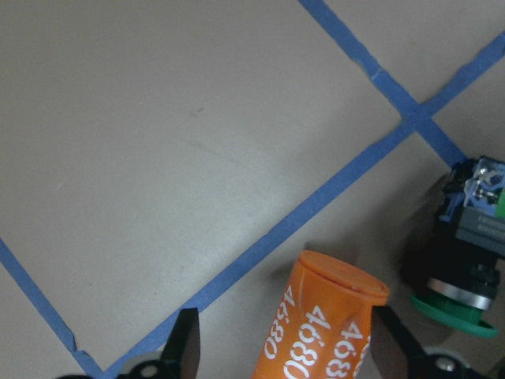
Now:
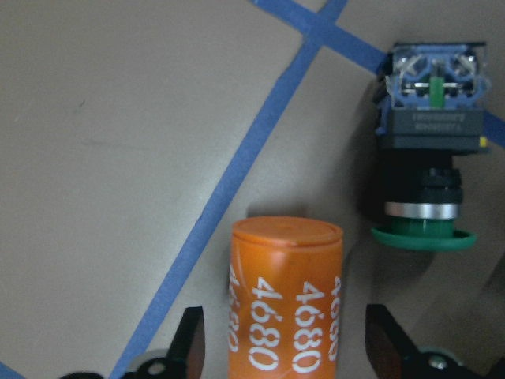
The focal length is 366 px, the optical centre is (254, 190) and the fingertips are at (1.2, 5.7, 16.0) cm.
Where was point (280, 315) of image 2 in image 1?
[323, 342]
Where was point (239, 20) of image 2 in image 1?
[353, 88]
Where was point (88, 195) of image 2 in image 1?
[178, 186]
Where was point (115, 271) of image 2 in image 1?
[177, 255]
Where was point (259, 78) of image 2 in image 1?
[354, 139]
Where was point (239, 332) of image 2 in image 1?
[281, 343]
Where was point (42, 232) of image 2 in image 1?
[127, 202]
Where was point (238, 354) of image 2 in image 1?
[273, 361]
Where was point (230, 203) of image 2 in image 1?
[294, 232]
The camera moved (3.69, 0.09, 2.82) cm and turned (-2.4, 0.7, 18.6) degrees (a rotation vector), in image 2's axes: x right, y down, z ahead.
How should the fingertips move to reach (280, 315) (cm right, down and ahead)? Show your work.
Match in image 1: (323, 342)
Lens distortion: small
Corrected for the turn = (323, 342) rotated by (2.4, -0.7, -18.6) degrees = (359, 296)
Shift in x = 359 - 280 = 79 px
Pixels from centre = 359 - 254 = 105 px
Depth = (focal length * move right - pixels from centre * move ahead) / shift = (366 * 3.69 - 105 * 2.82) / 79 = (1350.54 - 296.1) / 79 = 1054.44 / 79 = 13.3 cm
Right of the camera = (x - centre x) * depth / focal length = (280 - 254) * 13.3 / 366 = 0.9 cm
Down from the camera = (y - centre y) * depth / focal length = (315 - 190) * 13.3 / 366 = 4.5 cm
From the fingertips = (right, down, depth) - fingertips = (0.9, 4.5, 13.3) - (1.2, 5.7, 16.0) = (-0.3, -1.2, -2.7) cm
If I closed now, would that point be between the fingertips? maybe
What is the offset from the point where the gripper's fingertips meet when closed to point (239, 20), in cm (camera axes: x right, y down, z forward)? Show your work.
Match in image 1: (353, 88)
Lens distortion: small
Corrected for the turn = (353, 88) rotated by (2.4, -0.7, -18.6) degrees = (309, 46)
Shift in x = 309 - 239 = 70 px
Pixels from centre = 309 - 254 = 55 px
Depth = (focal length * move right - pixels from centre * move ahead) / shift = (366 * 3.69 - 55 * 2.82) / 70 = (1350.54 - 155.1) / 70 = 1195.44 / 70 = 17.1 cm
Right of the camera = (x - centre x) * depth / focal length = (239 - 254) * 17.1 / 366 = -0.7 cm
Down from the camera = (y - centre y) * depth / focal length = (20 - 190) * 17.1 / 366 = -7.9 cm
From the fingertips = (right, down, depth) - fingertips = (-0.7, -7.9, 17.1) - (1.2, 5.7, 16.0) = (-1.9, -13.6, 1.1) cm
If I closed now, would that point be between the fingertips? no
